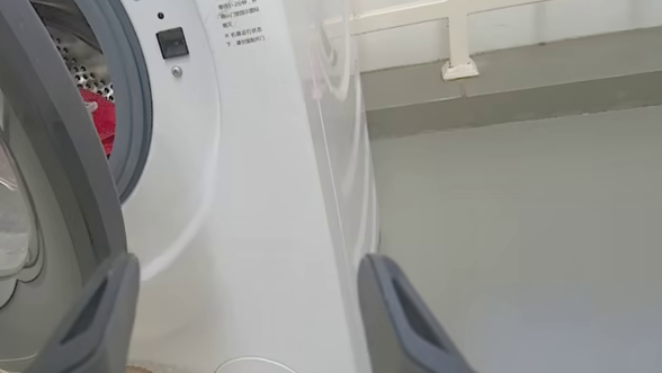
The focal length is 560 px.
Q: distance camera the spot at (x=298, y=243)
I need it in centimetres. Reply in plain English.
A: The distance between the lens and the spot at (x=298, y=243) is 44 cm.
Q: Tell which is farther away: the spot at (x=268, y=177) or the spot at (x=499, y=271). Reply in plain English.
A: In this photo, of the spot at (x=268, y=177) and the spot at (x=499, y=271), the more distant one is the spot at (x=499, y=271).
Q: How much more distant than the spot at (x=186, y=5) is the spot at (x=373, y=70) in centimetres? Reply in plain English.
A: Relative to the camera, the spot at (x=373, y=70) is deeper than the spot at (x=186, y=5) by 77 cm.
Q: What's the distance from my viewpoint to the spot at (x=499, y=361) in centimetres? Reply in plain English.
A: The estimated depth of the spot at (x=499, y=361) from the camera is 63 cm.
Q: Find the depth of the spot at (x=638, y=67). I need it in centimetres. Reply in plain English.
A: The spot at (x=638, y=67) sits 103 cm from the camera.
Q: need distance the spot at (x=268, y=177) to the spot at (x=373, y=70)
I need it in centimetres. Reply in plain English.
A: The estimated distance from the spot at (x=373, y=70) to the spot at (x=268, y=177) is 77 cm.
